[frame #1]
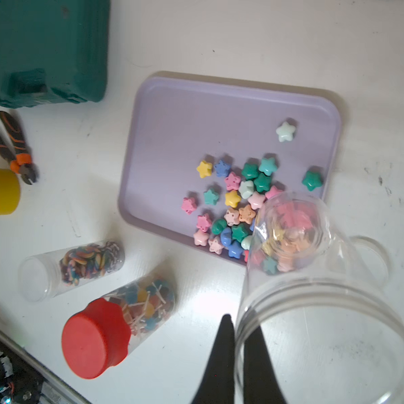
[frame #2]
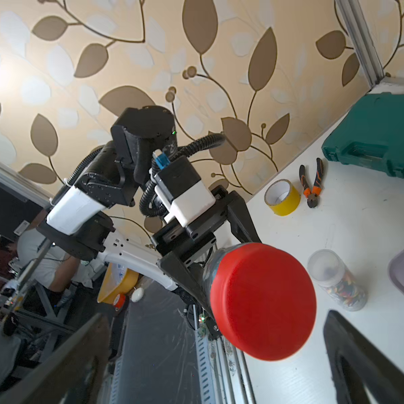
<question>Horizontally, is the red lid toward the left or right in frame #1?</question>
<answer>left</answer>
